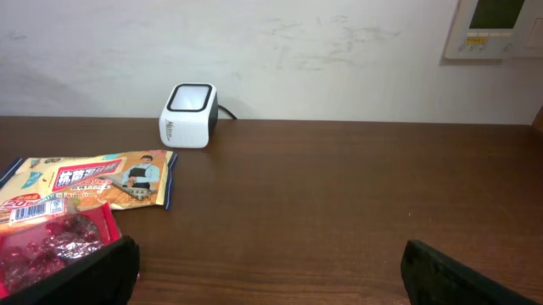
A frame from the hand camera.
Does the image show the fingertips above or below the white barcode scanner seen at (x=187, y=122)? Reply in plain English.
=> In the image, the fingertips are below the white barcode scanner seen at (x=187, y=122).
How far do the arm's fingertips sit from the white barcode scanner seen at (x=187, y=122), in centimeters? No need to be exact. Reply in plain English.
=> The distance separating the white barcode scanner seen at (x=187, y=122) from the fingertips is 43 cm.
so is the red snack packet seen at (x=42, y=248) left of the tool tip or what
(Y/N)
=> Y.
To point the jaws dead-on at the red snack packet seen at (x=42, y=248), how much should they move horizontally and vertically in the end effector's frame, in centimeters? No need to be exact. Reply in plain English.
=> To line the gripper up with the red snack packet seen at (x=42, y=248) in its own frame, it should move 21 cm to the left and 12 cm down.
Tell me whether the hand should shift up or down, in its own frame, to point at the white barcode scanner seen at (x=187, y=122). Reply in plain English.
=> In the end effector's frame, pointing straight at the white barcode scanner seen at (x=187, y=122) requires the gripper to move down.
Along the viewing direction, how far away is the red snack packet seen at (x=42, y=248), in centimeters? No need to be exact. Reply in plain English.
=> The red snack packet seen at (x=42, y=248) appears at a camera distance of 25 cm.
